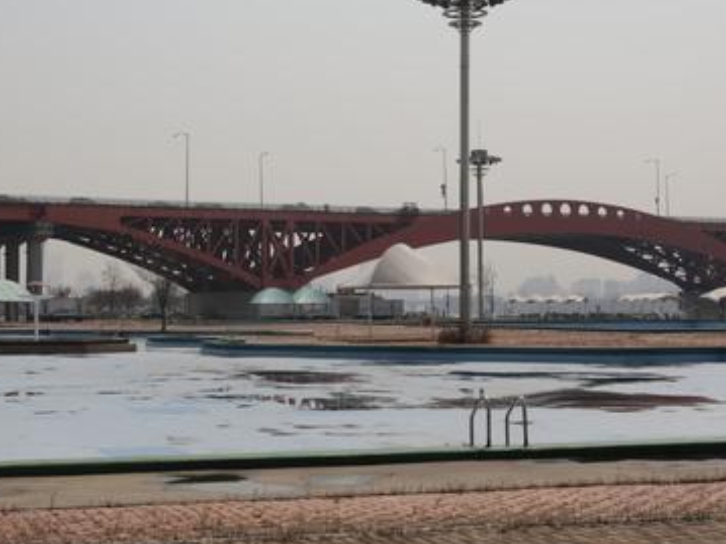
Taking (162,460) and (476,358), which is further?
(476,358)

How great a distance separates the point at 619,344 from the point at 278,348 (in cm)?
1234

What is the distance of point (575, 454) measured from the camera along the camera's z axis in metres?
13.2

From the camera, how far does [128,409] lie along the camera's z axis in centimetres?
2181

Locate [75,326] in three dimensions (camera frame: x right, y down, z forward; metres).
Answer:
(-18.75, 3.58, 73.78)

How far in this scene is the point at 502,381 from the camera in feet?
96.9

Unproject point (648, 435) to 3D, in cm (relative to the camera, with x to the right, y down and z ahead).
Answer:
(428, 248, 1786)

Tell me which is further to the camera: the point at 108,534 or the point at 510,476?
the point at 510,476

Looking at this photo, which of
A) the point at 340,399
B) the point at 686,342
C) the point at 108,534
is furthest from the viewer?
the point at 686,342

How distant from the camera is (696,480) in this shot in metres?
11.2

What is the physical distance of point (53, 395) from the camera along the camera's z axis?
24813 mm

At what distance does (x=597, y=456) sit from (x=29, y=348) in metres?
33.8

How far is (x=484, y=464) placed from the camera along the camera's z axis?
12647 mm

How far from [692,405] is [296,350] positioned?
2089 cm

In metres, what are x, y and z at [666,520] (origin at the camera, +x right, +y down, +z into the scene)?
(2.33, 1.92, 9.14)

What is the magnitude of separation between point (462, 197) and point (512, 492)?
33744 millimetres

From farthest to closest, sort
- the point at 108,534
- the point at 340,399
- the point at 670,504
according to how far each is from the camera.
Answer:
the point at 340,399 → the point at 670,504 → the point at 108,534

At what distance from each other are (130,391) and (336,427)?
8577 mm

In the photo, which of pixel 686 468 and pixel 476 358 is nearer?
pixel 686 468

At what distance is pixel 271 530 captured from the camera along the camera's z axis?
855 cm

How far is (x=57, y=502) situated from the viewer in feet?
32.2

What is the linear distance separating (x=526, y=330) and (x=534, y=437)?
122 ft

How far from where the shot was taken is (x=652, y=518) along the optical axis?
9170mm
